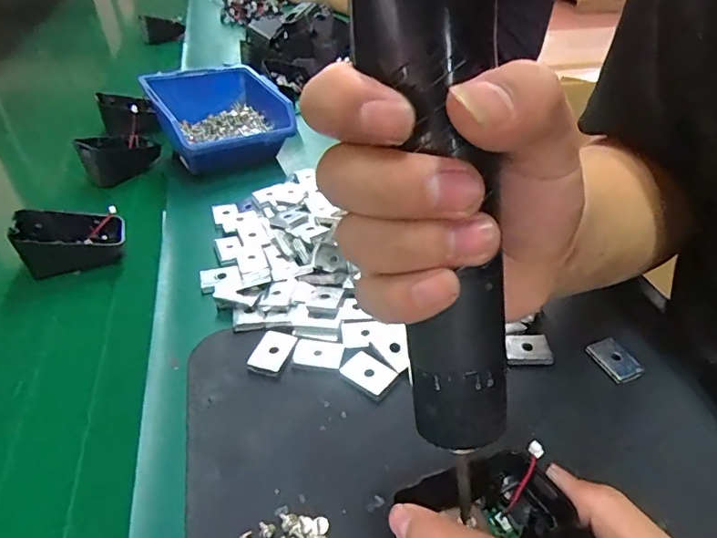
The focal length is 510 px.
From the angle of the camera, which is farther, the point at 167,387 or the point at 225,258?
the point at 225,258

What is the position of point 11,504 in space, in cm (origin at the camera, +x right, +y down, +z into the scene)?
(-16.9, 11.5, 26.2)

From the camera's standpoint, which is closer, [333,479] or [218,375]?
[333,479]

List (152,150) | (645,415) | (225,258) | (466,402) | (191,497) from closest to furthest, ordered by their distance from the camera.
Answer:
1. (466,402)
2. (191,497)
3. (645,415)
4. (225,258)
5. (152,150)

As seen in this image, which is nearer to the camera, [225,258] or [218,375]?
[218,375]

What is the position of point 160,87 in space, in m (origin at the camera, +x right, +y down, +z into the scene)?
(-0.193, -0.178, 0.515)

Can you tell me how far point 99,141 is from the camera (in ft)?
1.638

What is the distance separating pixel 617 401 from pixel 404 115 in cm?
23.6

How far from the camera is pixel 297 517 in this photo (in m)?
0.229

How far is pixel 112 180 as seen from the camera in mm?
495

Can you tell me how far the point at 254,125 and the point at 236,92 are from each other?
4.7 centimetres

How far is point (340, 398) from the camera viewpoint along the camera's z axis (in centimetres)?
28.2

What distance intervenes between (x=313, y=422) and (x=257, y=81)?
0.398 m

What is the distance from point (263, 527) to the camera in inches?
8.81

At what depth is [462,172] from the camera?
0.448ft

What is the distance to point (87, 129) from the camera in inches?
84.46

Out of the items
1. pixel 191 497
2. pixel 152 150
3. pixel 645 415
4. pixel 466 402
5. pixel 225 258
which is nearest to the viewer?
pixel 466 402

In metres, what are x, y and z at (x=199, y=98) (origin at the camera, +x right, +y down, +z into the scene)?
(-0.162, -0.175, 0.535)

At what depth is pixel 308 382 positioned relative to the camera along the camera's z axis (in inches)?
11.38

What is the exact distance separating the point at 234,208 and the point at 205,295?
10.5 cm

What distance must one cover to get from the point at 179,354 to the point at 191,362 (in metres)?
0.012

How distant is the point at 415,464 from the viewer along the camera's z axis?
246 millimetres

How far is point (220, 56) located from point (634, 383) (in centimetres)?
79.4
